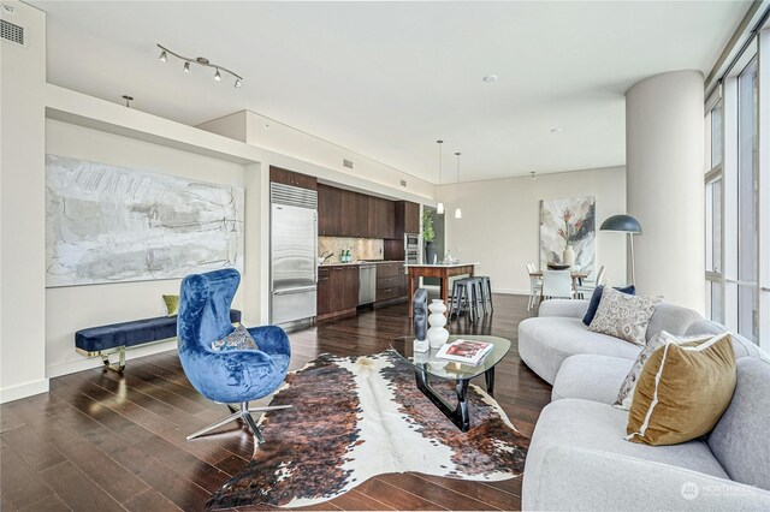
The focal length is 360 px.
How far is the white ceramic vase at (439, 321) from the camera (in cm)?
282.8
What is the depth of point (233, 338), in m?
2.480
